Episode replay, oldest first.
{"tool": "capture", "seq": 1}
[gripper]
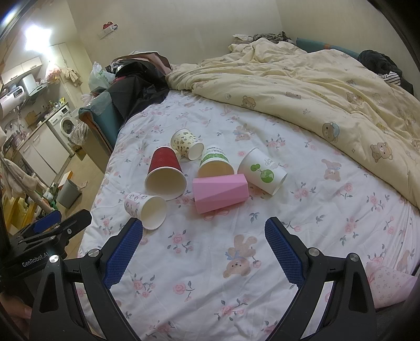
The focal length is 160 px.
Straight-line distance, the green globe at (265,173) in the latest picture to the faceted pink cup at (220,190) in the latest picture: 88 mm.
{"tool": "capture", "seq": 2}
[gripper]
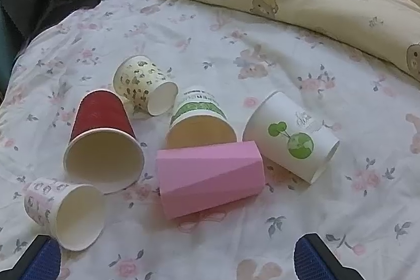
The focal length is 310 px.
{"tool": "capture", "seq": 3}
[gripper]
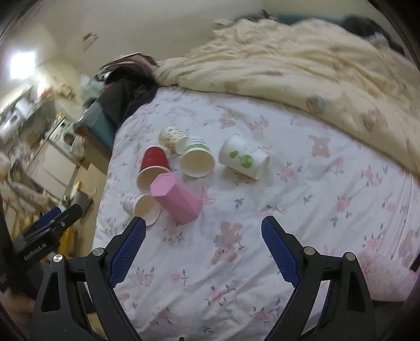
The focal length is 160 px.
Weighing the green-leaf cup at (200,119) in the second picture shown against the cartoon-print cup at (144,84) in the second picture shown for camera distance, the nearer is the green-leaf cup.
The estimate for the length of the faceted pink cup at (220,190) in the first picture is 97 mm.
